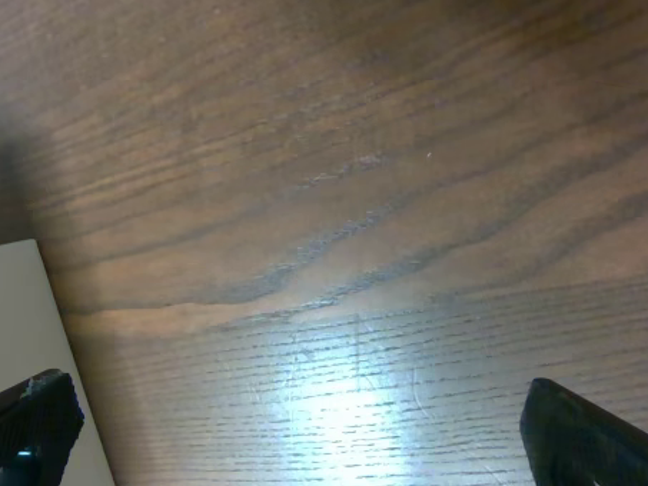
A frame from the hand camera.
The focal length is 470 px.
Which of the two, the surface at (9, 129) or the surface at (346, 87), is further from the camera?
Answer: the surface at (9, 129)
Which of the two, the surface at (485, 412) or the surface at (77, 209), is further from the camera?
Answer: the surface at (77, 209)
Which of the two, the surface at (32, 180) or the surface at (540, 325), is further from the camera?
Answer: the surface at (32, 180)
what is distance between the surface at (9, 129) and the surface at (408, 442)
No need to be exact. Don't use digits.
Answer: ten inches
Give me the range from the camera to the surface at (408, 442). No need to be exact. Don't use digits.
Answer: eight inches
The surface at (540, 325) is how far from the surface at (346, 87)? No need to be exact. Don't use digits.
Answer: five inches
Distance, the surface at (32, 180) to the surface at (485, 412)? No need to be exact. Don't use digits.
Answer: ten inches
